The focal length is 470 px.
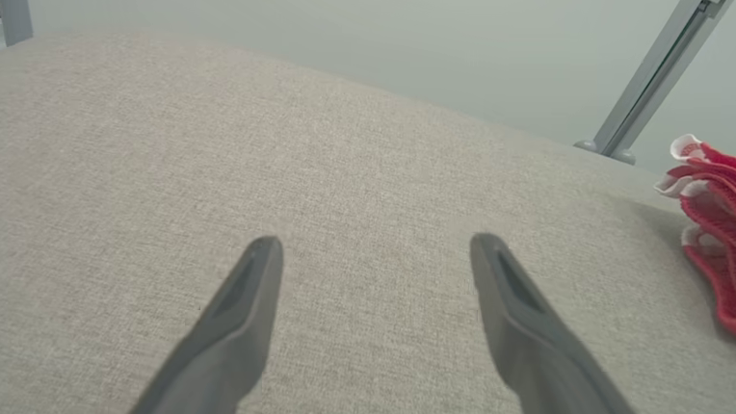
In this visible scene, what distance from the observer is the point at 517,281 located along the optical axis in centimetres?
8.6

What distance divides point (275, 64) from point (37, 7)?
59.4 centimetres

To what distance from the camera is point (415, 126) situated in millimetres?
372

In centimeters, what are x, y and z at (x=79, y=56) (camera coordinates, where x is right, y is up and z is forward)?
(-21.1, 11.1, 34.9)

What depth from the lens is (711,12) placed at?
64.4cm

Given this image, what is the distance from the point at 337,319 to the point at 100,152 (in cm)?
16.1

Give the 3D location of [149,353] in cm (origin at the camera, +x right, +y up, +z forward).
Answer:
(-7.9, -5.4, 17.1)

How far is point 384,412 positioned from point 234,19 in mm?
695

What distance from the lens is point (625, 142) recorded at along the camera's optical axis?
0.778m

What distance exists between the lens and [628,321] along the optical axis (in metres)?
0.240

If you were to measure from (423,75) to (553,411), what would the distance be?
72.1cm

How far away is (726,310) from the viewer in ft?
0.809

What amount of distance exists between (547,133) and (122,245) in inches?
28.17

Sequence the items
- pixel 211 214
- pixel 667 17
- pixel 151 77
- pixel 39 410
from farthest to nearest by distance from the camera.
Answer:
pixel 667 17, pixel 151 77, pixel 211 214, pixel 39 410

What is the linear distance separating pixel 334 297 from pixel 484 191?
144 mm

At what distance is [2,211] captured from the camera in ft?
0.687

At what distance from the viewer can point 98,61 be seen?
345 millimetres

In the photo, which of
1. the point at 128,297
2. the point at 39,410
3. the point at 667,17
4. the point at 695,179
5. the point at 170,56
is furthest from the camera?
the point at 667,17

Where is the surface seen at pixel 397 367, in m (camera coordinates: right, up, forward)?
(0.012, -0.065, 0.189)

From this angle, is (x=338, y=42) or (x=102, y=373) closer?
(x=102, y=373)

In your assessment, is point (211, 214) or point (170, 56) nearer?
point (211, 214)

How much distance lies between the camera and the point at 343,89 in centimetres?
40.9
